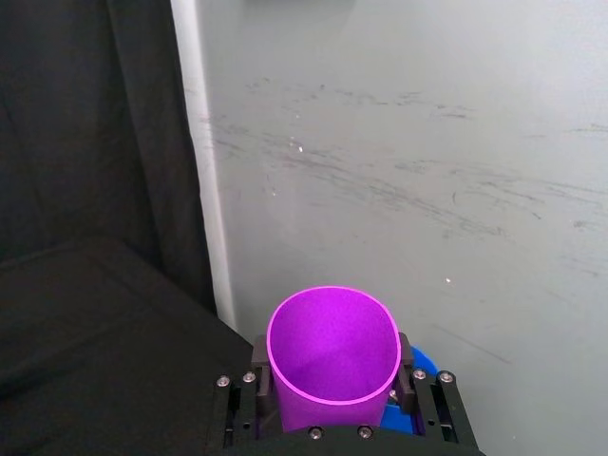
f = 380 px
(1) Given the point at <448, 335> and the point at <227, 140>, return the one farther from the camera.
Solution: the point at <227, 140>
(2) Given the point at <54, 331> and the point at <298, 131>, return the one farther from the camera.
Solution: the point at <298, 131>
(3) Given the point at <15, 243> and the point at <536, 306>, return the one farther from the camera.
Solution: the point at <15, 243>
(4) In this picture, how far from the camera is the point at <381, 234>?
Solution: ~62.5 cm
(5) Length of the straight line joining the point at <298, 131> and the point at <381, 234>?
Solution: ~24.5 cm
